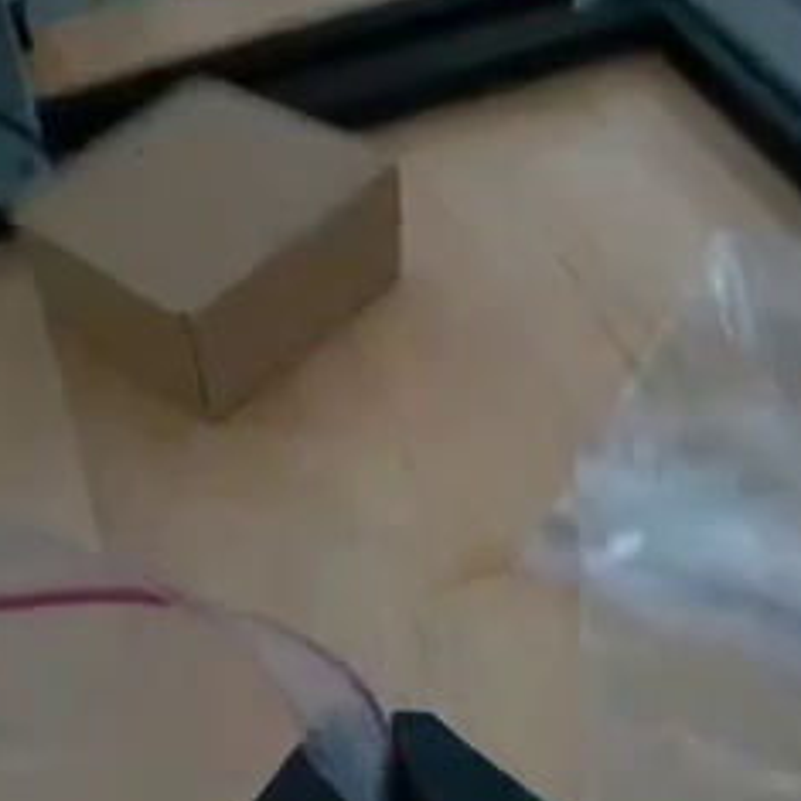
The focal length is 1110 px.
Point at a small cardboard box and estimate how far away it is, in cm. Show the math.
Position in the image: (209, 230)
Edges: (77, 346), (344, 134)
Apparent size = √((344 - 77)² + (346 - 134)²) = 341 px
True size ≈ 12.9 cm
Distance from the camera = focal length × true size / apparent size = 1110 × 12.9 / 341 = 42.0 cm
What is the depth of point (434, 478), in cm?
37.5
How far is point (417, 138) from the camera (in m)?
0.49
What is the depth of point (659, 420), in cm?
37.2
